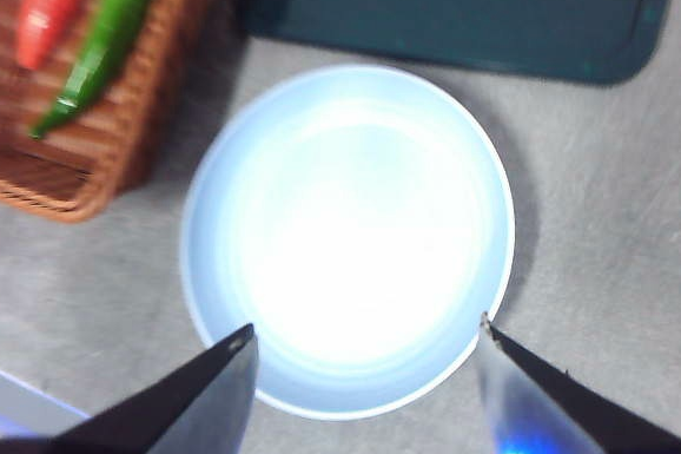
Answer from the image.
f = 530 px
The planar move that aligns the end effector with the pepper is 173 mm to the left and 65 mm up.
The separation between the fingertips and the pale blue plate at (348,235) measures 190 mm.
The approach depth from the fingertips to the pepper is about 258 mm.
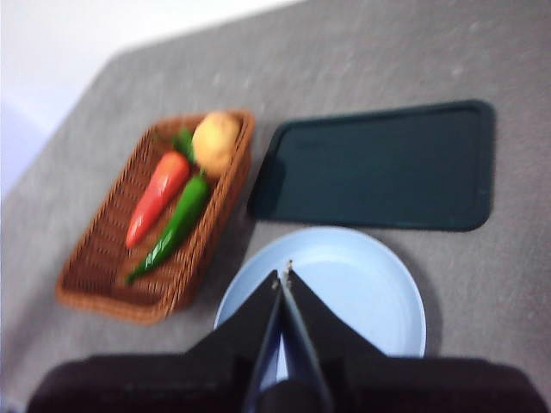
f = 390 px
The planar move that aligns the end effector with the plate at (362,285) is 77 mm to the right and 134 mm down.
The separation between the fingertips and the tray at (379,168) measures 322 mm.
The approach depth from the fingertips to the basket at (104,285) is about 284 mm.
